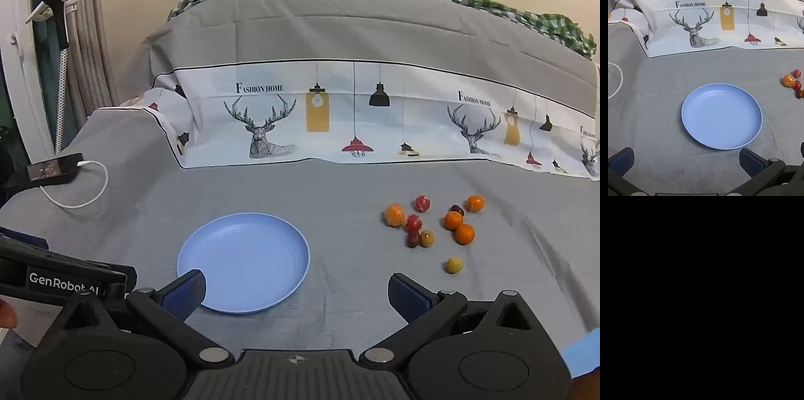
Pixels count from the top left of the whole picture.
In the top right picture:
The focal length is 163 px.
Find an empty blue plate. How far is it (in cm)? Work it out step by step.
Location: (721, 126)
Edges: (682, 104), (761, 128)
Span in the image = √((761 − 682)² + (128 − 104)²) = 83 px
True span ≈ 20.1 cm
Distance from the camera = focal length × true span / span in the image = 163 × 20.1 / 83 = 39.5 cm
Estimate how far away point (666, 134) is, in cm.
37.9
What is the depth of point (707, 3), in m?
0.576
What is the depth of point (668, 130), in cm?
38.6
